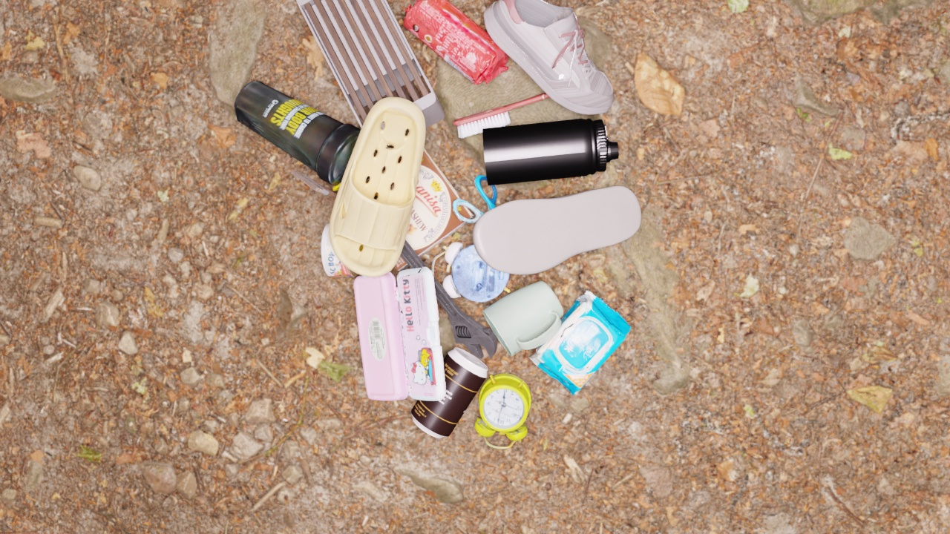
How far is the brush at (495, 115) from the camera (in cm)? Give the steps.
Opposite edges: (454, 125), (549, 96)
Physical size parallel to the image plane ≈ 15.3 cm
Apparent size = √((549 - 454)² + (125 - 96)²) = 99 px
Focal length ≈ 680 px
Distance = focal length · physical size / apparent size = 680 · 15.3 / 99 = 105.1 cm
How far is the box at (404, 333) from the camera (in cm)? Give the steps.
Opposite edges: (402, 270), (417, 400)
Physical size parallel to the image plane ≈ 19.9 cm
Apparent size = √((417 - 402)² + (400 - 270)²) = 131 px
Distance = focal length · physical size / apparent size = 680 · 19.9 / 131 = 103.3 cm
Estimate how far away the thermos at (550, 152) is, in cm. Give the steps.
Opposite edges: (483, 157), (617, 143)
Physical size parallel to the image plane ≈ 20.1 cm
Apparent size = √((617 - 483)² + (157 - 143)²) = 135 px
Distance = focal length · physical size / apparent size = 680 · 20.1 / 135 = 101.2 cm
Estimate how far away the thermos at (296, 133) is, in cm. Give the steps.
Opposite edges: (234, 104), (349, 158)
Physical size parallel to the image plane ≈ 19.4 cm
Apparent size = √((349 - 234)² + (158 - 104)²) = 127 px
Distance = focal length · physical size / apparent size = 680 · 19.4 / 127 = 103.9 cm
